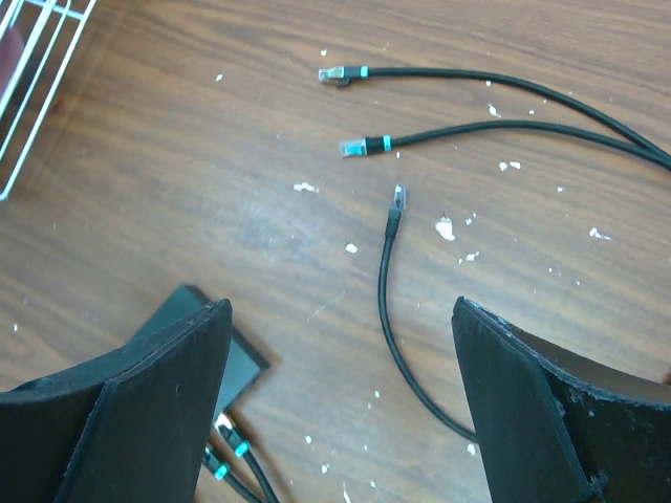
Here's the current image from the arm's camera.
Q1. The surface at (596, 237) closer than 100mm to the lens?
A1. nope

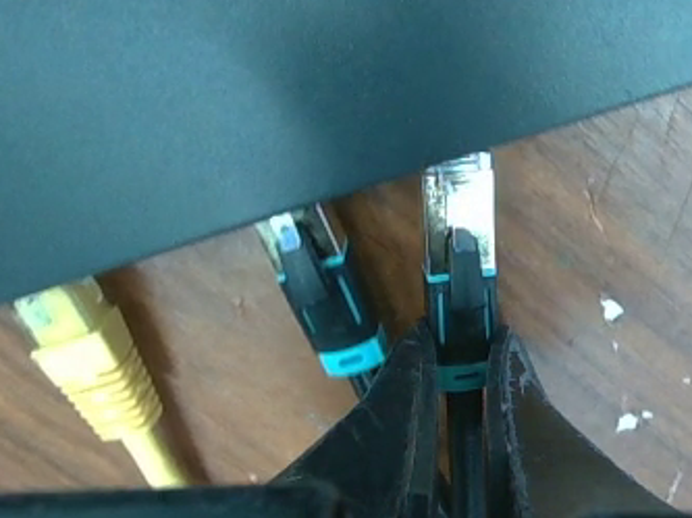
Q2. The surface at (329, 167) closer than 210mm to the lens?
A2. yep

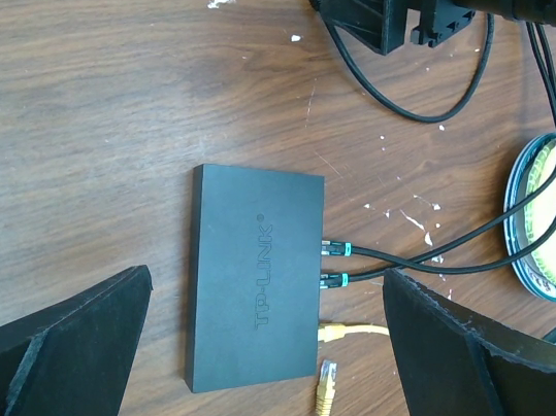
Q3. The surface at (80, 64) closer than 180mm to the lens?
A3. nope

